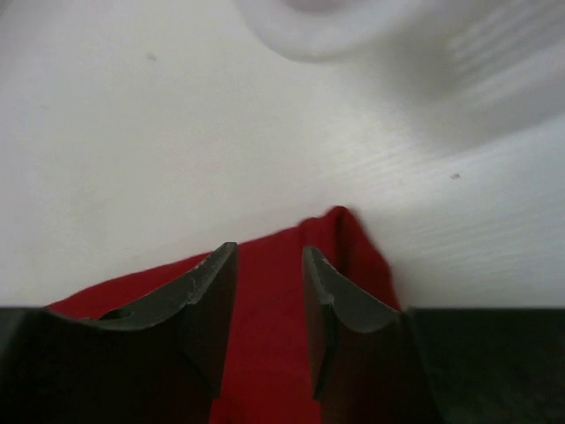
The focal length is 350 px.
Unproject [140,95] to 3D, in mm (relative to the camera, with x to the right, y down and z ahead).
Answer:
(-141, -120, 340)

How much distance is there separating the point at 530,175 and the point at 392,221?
7.3cm

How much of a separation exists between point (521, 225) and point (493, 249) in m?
0.017

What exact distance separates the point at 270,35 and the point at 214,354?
227mm

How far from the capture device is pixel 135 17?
33.9 cm

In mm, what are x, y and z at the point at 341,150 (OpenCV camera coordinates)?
(38, -43, 225)

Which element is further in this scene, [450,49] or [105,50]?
[105,50]

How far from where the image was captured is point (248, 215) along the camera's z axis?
271 mm

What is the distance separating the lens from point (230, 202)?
28.0cm

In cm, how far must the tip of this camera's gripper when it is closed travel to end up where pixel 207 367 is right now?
5.8

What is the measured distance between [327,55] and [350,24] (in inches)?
0.90

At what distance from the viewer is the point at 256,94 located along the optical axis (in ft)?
0.857

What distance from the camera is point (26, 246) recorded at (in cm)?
50.7

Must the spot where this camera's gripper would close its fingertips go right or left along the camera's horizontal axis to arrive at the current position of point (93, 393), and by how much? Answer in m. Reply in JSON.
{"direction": "left", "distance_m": 0.019}

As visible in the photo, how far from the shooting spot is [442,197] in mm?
193

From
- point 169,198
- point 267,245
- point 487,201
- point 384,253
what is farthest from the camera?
point 169,198

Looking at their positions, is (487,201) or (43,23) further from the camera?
(43,23)

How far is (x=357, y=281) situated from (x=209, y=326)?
13.4 centimetres

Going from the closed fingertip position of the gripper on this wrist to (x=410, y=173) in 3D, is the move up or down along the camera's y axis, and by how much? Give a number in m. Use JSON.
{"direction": "up", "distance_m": 0.042}

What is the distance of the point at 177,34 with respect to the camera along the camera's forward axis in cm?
30.6

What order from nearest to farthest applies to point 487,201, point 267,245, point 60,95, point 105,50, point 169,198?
1. point 487,201
2. point 267,245
3. point 169,198
4. point 105,50
5. point 60,95

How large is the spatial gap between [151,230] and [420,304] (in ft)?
0.834

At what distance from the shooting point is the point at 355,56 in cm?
21.7

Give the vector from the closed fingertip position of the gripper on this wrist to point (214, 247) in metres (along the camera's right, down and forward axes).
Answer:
(-0.052, 0.009, 0.144)

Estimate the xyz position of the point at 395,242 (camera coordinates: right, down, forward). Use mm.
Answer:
(68, 15, 208)

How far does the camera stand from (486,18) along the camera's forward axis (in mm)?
177

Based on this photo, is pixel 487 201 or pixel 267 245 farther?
pixel 267 245
